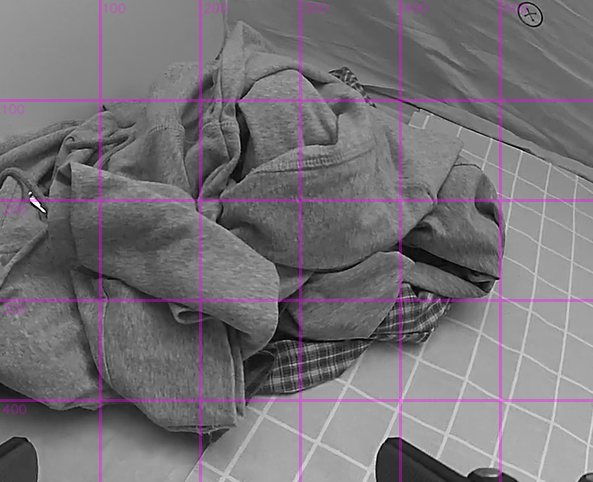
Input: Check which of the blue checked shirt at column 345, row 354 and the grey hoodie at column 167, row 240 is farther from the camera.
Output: blue checked shirt
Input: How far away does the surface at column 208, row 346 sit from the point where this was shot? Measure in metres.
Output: 0.282
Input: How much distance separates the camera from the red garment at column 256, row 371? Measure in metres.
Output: 0.309
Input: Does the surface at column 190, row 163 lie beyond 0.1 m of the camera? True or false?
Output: True
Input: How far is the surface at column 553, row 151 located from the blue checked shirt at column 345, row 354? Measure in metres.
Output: 0.417
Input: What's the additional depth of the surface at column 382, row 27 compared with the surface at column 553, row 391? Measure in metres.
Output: 0.251
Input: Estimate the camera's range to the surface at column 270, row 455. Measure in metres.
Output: 0.280
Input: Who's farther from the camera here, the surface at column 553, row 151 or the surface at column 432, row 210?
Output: surface at column 553, row 151
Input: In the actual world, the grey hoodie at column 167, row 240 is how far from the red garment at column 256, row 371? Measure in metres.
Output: 0.099
